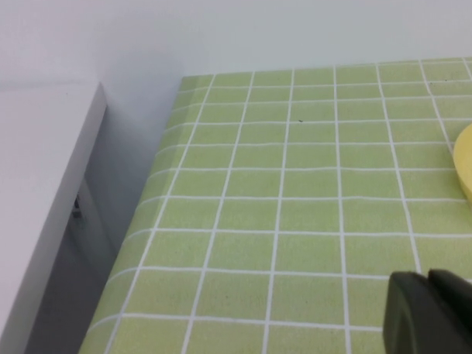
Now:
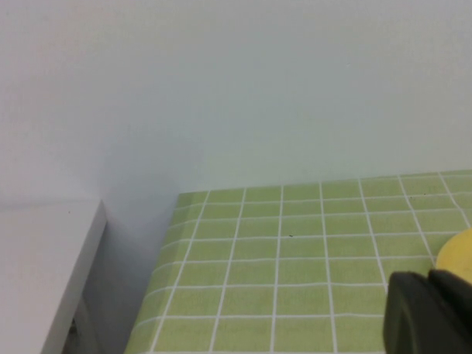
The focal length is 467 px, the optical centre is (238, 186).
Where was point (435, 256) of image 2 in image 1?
[452, 142]
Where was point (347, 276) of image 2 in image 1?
[358, 162]
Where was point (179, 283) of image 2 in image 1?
[182, 165]
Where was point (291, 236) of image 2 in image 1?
[300, 121]
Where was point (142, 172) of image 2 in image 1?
[142, 51]
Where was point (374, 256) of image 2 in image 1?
[388, 142]
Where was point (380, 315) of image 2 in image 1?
[391, 199]
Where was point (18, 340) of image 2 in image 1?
[20, 216]
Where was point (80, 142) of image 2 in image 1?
[73, 14]
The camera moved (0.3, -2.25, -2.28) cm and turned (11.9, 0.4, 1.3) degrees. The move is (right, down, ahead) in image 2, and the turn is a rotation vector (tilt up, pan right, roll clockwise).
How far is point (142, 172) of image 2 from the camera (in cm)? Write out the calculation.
In image 1: (142, 51)
Lens distortion: small
With the camera's turn undone = (142, 51) rotated by (-11.9, -0.4, -1.3) degrees = (140, 154)
Disparity in y = 154 - 172 = -18 px
Pixels from centre = 154 - 186 = -32 px
Depth = (focal length * move down - pixels from centre * move ahead) / disparity = (467 * (-2.25) - (-32) * (-2.28)) / (-18) = (-1050.75 - 72.96) / (-18) = -1123.71 / (-18) = 62.4 cm
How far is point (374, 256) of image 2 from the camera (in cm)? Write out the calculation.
In image 1: (388, 142)
Lens distortion: small
With the camera's turn undone = (388, 142) rotated by (-11.9, -0.4, -1.3) degrees = (385, 236)
Disparity in y = 236 - 256 = -20 px
Pixels from centre = 236 - 186 = 50 px
Depth = (focal length * move down - pixels from centre * move ahead) / disparity = (467 * (-2.25) - 50 * (-2.28)) / (-20) = (-1050.75 - (-114)) / (-20) = -936.75 / (-20) = 46.8 cm
